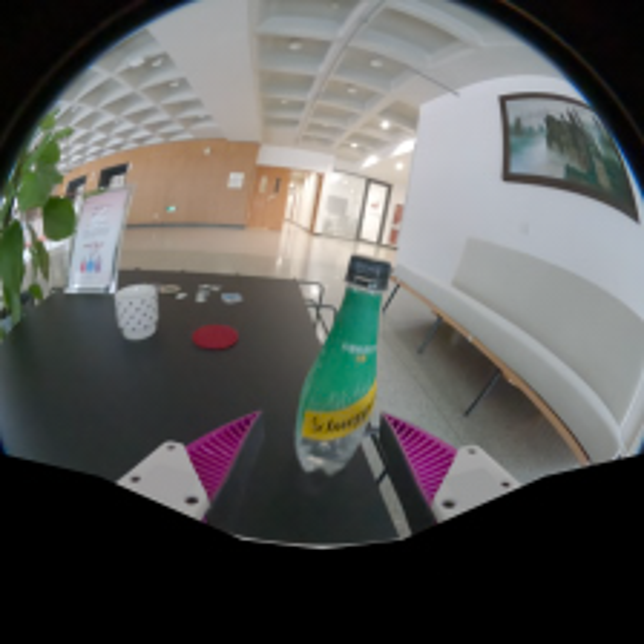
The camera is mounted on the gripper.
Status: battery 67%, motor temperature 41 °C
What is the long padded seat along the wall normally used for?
Sitting on

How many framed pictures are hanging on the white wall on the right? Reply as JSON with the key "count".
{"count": 1}

When you look at this photo, can you tell me which of the two, the dark table located at x=116, y=389 or the green plastic bottle located at x=346, y=369, is positioned farther away from the camera that took it?
Of the dark table located at x=116, y=389 and the green plastic bottle located at x=346, y=369, the camera is farther from the dark table.

I'd like the distance from the camera to the red coaster located at x=214, y=337.
The camera is separated from the red coaster located at x=214, y=337 by 44.3 centimeters.

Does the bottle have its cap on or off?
The bottle has its cap on.

Depth estimate for the white cup located at x=136, y=311, please.
The white cup located at x=136, y=311 lies at roughly 35.0 centimeters from the camera.

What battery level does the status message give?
67%

